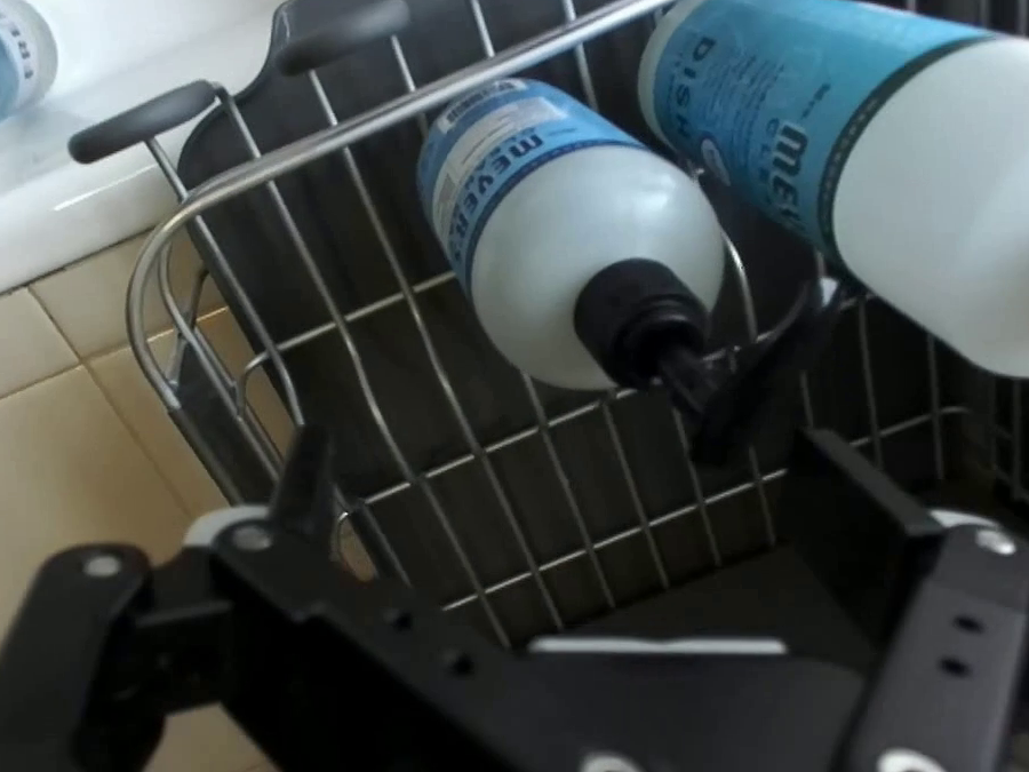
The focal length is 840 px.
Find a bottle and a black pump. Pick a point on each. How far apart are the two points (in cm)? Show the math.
Bottle: pixel (912, 133), depth ~ 18.3 cm
Black pump: pixel (638, 310), depth ~ 18.6 cm
Gap across the image ~ 7.0 cm
Depth gap = 18.6 - 18.3 = 0.3 cm
Distance = sqrt(gap across the image**2 + depth gap**2) = sqrt(7.0**2 + 0.3**2) = 7.0 cm
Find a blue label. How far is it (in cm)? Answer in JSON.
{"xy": [786, 61], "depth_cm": 22.9}
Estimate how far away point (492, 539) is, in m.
0.417
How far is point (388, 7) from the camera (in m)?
0.216
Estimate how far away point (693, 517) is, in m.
0.430
